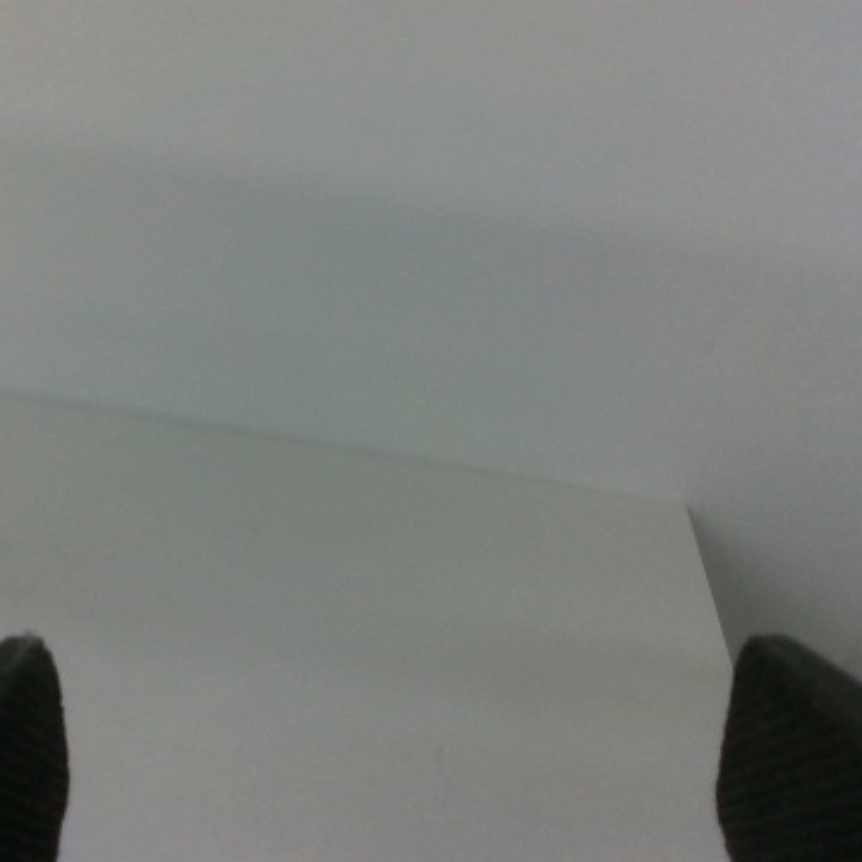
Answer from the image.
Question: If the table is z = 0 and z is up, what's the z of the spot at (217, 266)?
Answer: The spot at (217, 266) is 4.4 in above the table.

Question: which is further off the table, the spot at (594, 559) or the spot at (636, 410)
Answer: The one that's higher is the spot at (636, 410).

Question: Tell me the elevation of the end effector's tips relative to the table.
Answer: The tool tip's height over the table is 11.3 in.

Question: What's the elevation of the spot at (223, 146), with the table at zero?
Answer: Measured up from the table, the spot at (223, 146) is at 7.1 in.

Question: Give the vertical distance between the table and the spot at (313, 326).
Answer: Measured up from the table, the spot at (313, 326) is at 3.3 in.

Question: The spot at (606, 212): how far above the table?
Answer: Relative to the table, the height of the spot at (606, 212) is 7.0 in.

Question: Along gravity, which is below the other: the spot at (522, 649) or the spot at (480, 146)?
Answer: Of the spot at (522, 649) and the spot at (480, 146), the spot at (522, 649) is lower.

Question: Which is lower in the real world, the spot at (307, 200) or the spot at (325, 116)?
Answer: The one that's lower is the spot at (307, 200).

